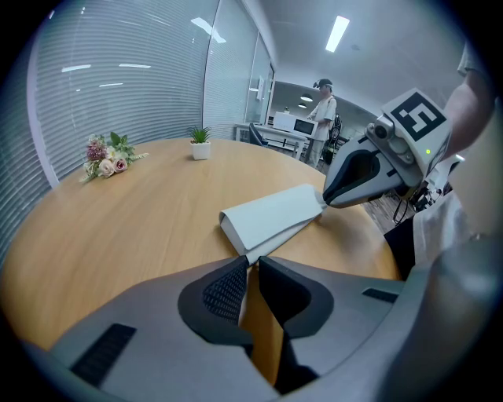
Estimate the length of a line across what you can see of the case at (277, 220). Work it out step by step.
True span ≈ 6.1 cm
Edges: (262, 197), (289, 239)
Span in pixels = √((289 − 262)² + (239 − 197)²) = 50 px
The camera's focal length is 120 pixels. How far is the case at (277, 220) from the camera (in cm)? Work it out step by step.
Distance from the camera = focal length × true span ÷ span in pixels = 120 × 6.1 ÷ 50 = 14.6 cm
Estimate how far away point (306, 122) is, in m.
1.449
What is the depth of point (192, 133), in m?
0.274
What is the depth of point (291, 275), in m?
0.071
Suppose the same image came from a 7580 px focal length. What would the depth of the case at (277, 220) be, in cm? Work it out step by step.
Distance from the camera = focal length × true span ÷ span in pixels = 7580 × 6.1 ÷ 50 = 924.8 cm
